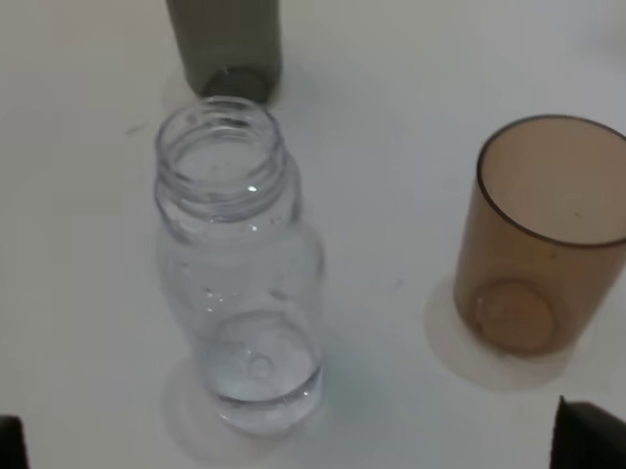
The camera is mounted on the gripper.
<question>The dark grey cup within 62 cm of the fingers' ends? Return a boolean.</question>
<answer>True</answer>
